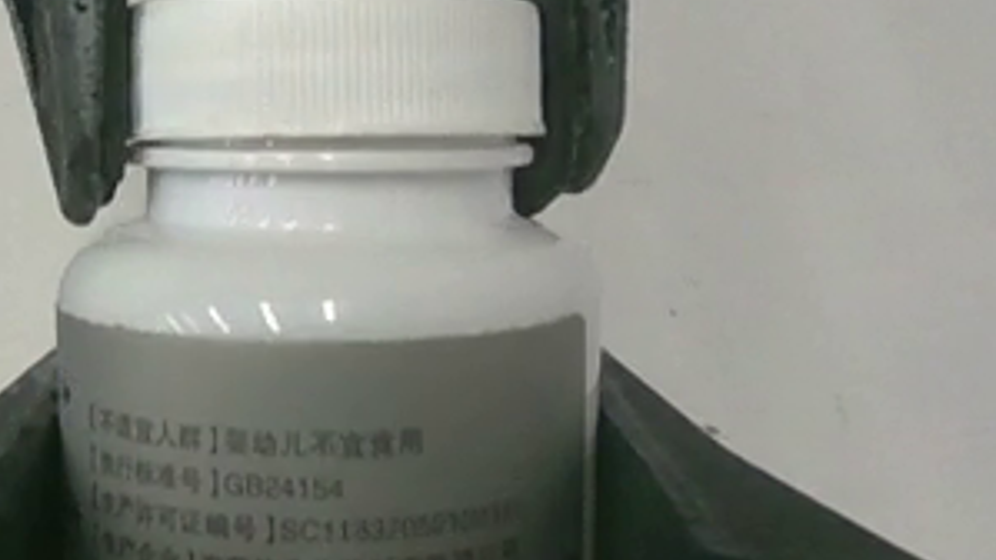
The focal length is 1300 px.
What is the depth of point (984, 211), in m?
0.378
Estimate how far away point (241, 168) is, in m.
0.105
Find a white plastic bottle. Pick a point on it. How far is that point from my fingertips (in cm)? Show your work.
Where the fingertips would meet: pixel (335, 376), depth ≈ 14.9 cm
White plastic bottle: pixel (331, 355), depth ≈ 9.9 cm
Ahead = object depth - fingertip depth = 9.9 - 14.9 = -5.0 cm
Right of the fingertips ≈ 0.0 cm
Down from the fingertips ≈ -0.8 cm
Total distance = √(ahead² + right² + down²) = √((-5.0)² + 0.0² + (-0.8)²) = 5.1 cm
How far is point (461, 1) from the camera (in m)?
0.107
